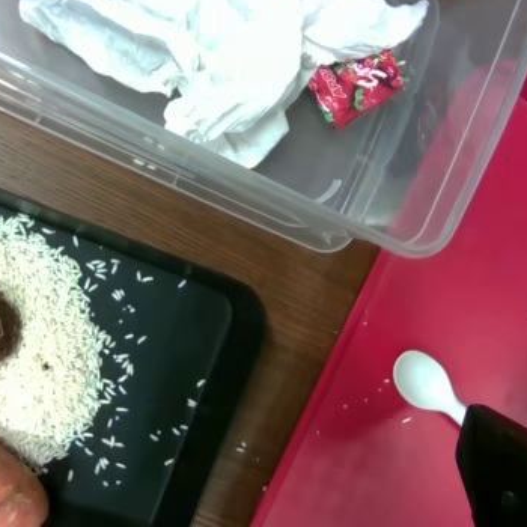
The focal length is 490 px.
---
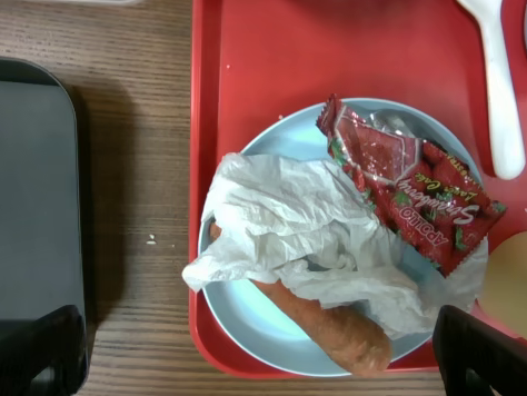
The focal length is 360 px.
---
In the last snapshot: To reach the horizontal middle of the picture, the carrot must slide left.
